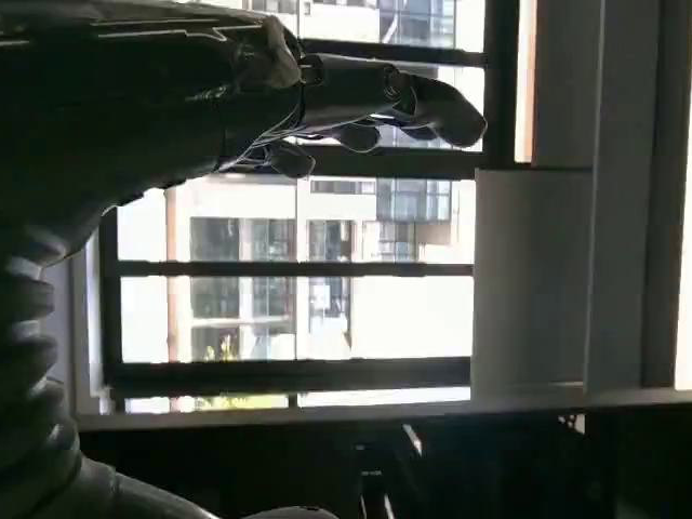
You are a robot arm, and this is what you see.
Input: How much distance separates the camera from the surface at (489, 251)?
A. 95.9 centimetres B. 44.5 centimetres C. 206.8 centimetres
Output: C
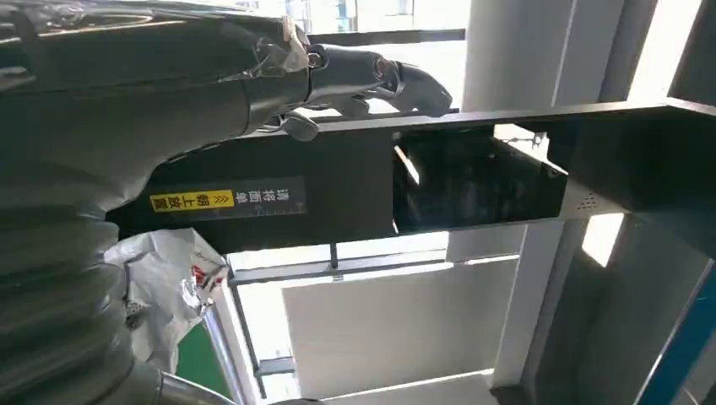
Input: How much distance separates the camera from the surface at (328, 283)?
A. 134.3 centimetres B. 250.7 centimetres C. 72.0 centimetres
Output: B
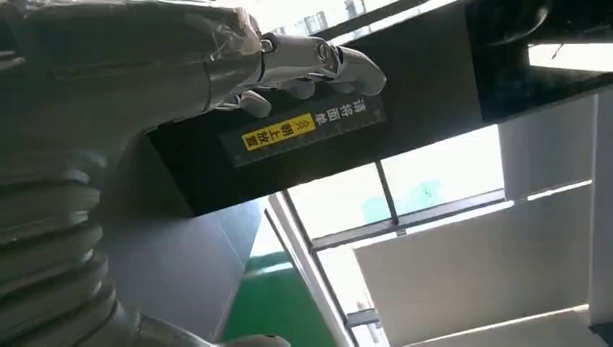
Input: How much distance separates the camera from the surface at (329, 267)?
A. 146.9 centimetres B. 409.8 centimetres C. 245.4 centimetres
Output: C
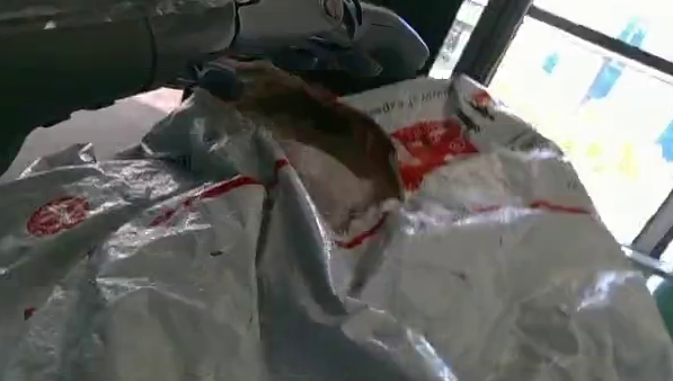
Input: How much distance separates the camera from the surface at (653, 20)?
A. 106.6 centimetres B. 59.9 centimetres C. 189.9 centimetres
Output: C
